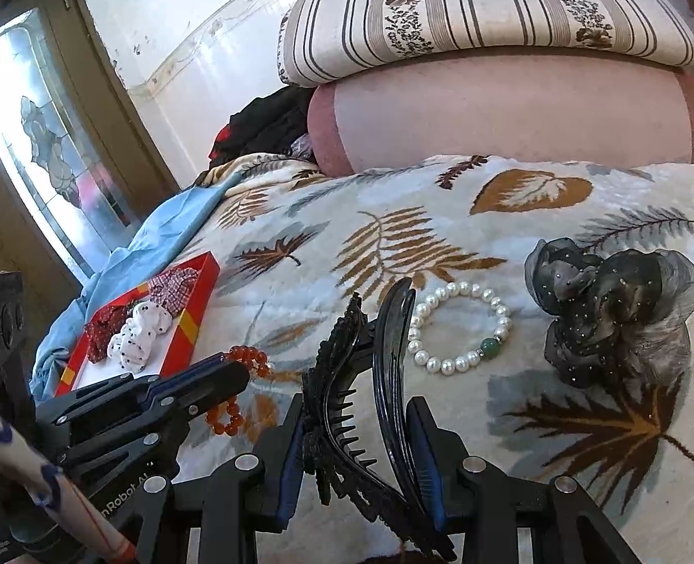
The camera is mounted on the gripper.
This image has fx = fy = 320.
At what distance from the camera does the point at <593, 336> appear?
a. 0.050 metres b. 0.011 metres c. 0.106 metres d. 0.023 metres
c
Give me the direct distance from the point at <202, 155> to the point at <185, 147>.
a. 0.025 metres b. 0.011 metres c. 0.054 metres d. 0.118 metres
d
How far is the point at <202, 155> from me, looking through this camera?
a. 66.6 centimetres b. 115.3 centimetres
b
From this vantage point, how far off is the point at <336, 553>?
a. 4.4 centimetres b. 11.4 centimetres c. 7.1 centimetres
b
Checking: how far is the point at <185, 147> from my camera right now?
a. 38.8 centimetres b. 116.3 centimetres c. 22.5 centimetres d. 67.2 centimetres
b
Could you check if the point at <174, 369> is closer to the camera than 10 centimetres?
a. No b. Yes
a
